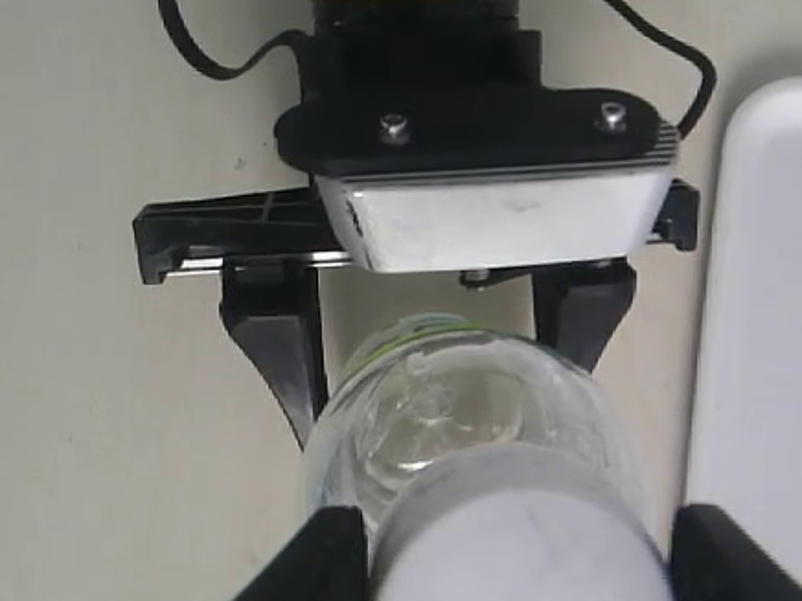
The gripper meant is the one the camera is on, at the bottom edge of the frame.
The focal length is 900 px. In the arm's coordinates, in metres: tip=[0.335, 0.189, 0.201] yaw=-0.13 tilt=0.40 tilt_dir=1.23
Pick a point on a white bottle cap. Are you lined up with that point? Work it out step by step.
White bottle cap: at (506, 583)
Going straight down, the gripper lands at: (451, 430)
Gap right in the image: about -0.005 m (measured in the arm's xy plane; from this camera angle, the point appears right of the landing spot)
Gap up in the image: about 0.004 m
Image right, in the arm's axes = (cos(yaw), sin(yaw)) = (cos(-0.13), sin(-0.13)) = (0.992, -0.130)
Image up, in the arm's axes = (-sin(yaw), cos(yaw)) = (0.130, 0.992)
Move = gap right * image right + gap up * image up = -0.005 * (0.992, -0.130) + 0.004 * (0.130, 0.992) = (-0.004, 0.005) m
Goal = tip + move = (0.335, 0.189) + (-0.004, 0.005) = (0.331, 0.194) m
Distance to move = sqrt((-0.004)^2 + 0.005^2) = 0.006 m
Lined up (within 0.02 m)? 0.006 < 0.02, so yes
